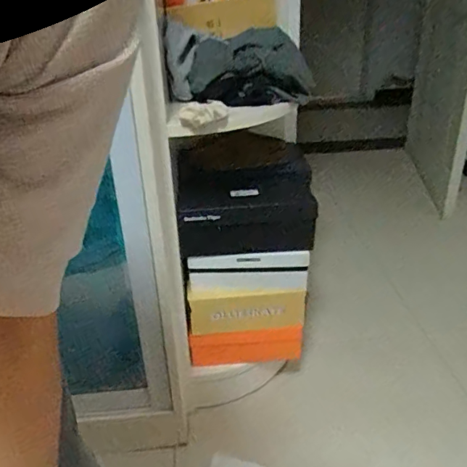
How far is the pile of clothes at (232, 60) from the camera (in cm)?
99.2
